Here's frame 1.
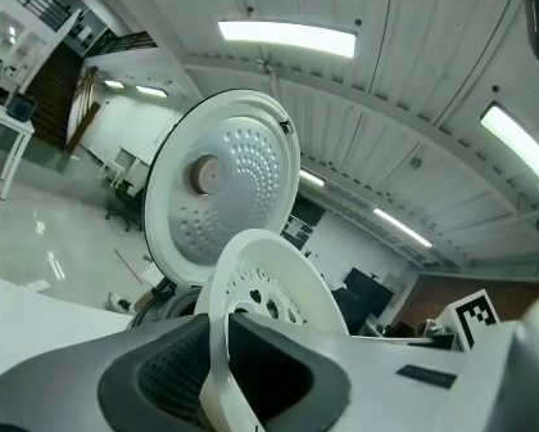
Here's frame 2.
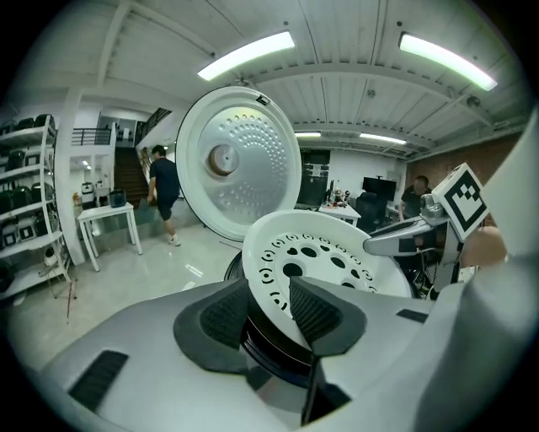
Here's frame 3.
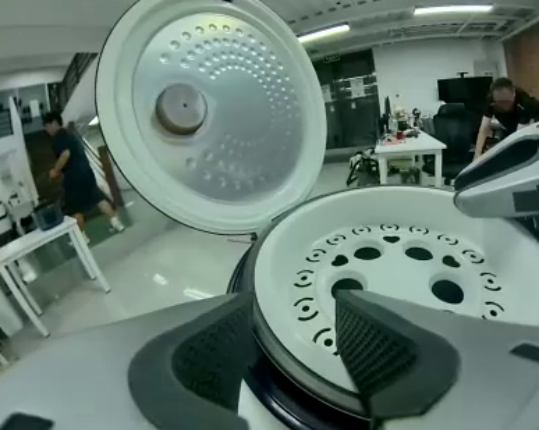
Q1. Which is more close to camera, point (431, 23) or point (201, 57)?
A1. Point (201, 57)

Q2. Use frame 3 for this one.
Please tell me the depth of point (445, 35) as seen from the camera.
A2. Approx. 7.7 feet

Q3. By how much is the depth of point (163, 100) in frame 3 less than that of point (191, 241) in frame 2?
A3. 6.2 feet

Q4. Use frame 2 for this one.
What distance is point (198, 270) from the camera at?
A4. Approx. 4.6 feet

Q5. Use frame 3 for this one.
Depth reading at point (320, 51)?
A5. Approx. 11.3 feet

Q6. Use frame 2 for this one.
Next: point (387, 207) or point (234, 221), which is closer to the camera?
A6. Point (234, 221)

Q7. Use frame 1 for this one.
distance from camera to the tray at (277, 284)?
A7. Approx. 0.7 feet

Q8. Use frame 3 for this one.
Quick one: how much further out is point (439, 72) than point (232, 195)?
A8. Approx. 8.7 feet

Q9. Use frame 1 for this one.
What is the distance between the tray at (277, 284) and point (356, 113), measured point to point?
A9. Approx. 8.5 feet

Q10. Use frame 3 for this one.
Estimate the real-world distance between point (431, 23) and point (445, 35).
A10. Approx. 2.0 feet

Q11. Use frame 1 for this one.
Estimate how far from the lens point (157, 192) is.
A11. Approx. 0.5 feet

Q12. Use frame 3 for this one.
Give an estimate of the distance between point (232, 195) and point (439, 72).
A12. Approx. 17.0 feet

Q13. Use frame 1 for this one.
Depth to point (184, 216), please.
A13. Approx. 0.6 feet

